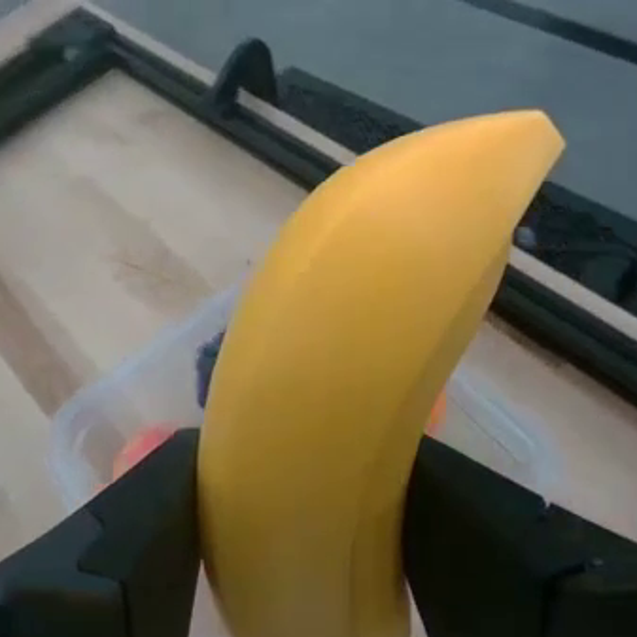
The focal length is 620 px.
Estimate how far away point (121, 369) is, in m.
0.294
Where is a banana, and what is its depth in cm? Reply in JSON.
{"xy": [375, 282], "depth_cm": 7.5}
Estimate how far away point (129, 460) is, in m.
0.295
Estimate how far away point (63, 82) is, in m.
0.527
